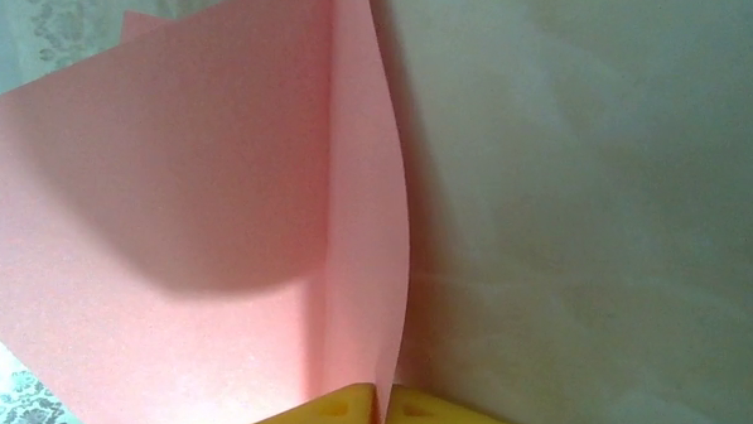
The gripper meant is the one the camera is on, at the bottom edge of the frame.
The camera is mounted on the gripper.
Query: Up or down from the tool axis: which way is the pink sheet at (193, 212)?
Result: For pointing at the pink sheet at (193, 212), the required vertical shift in the gripper's own frame is up.
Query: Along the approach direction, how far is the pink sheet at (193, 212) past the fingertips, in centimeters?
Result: 3.2 centimeters more.
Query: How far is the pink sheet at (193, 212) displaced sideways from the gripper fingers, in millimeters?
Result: 42 millimeters to the left to line up with the pink sheet at (193, 212).
